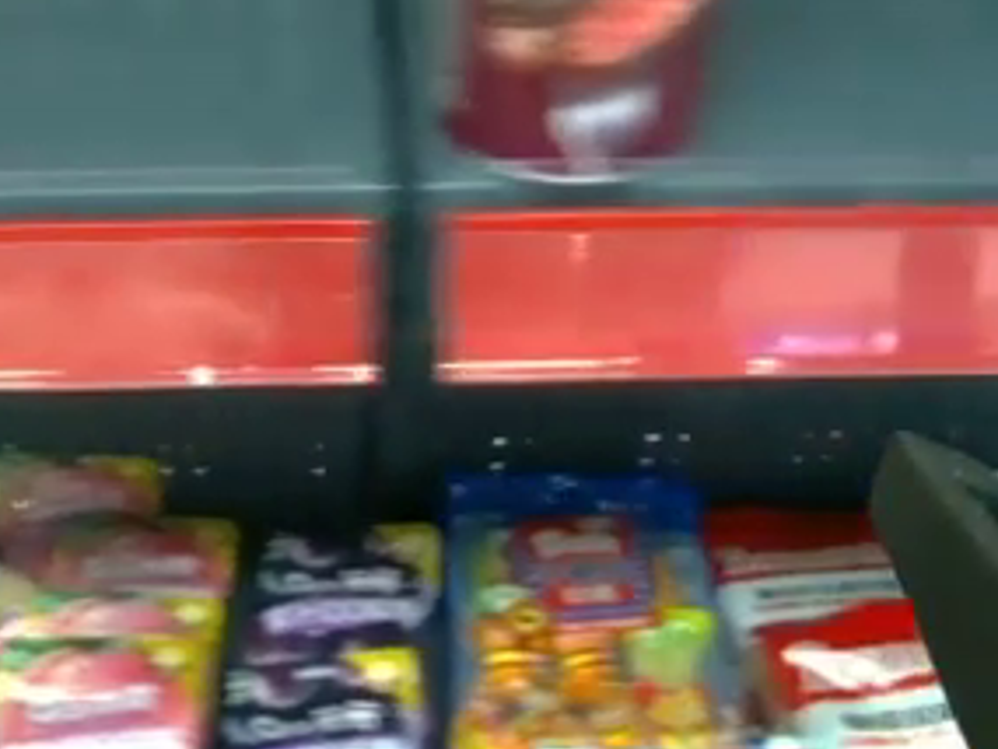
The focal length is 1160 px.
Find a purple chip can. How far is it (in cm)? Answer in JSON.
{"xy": [579, 29], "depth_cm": 24.7}
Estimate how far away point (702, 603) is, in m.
0.668
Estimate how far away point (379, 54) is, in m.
0.327
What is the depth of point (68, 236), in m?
0.272
